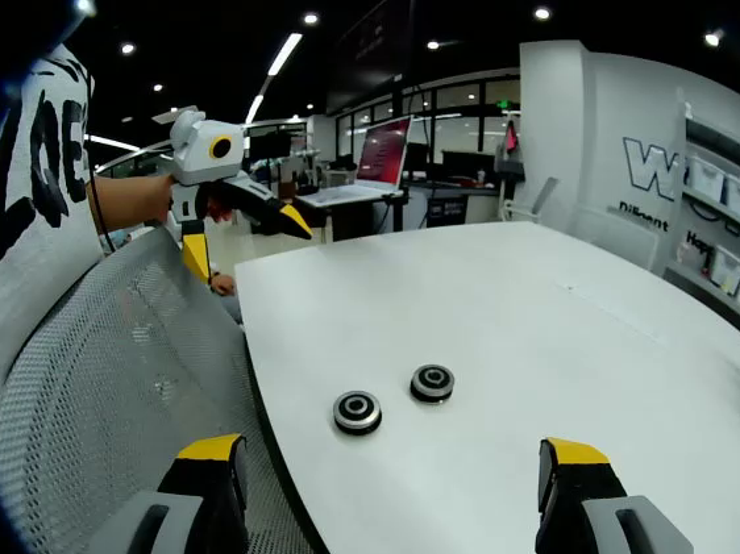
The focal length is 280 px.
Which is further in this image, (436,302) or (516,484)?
(436,302)

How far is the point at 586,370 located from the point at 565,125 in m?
2.322

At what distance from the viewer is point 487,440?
7.73 inches

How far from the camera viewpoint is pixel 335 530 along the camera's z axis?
0.433 feet

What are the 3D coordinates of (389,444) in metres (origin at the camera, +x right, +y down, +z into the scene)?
(0.014, 0.139, 0.202)

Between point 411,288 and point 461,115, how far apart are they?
381.2 centimetres

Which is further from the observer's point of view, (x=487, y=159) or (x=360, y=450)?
(x=487, y=159)

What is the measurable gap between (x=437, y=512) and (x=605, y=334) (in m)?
0.381

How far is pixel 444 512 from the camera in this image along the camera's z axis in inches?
5.58

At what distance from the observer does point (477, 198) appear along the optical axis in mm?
2226

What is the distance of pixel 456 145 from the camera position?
11.389ft

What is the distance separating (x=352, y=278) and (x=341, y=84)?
174.24 inches

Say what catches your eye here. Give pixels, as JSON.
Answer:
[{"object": "rubber rings", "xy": [341, 413]}]

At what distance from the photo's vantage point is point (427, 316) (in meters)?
0.373

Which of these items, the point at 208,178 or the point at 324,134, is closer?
the point at 208,178

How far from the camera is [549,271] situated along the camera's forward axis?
0.531 m

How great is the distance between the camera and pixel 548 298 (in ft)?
1.388

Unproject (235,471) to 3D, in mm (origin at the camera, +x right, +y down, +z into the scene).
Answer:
(-48, 65, 70)
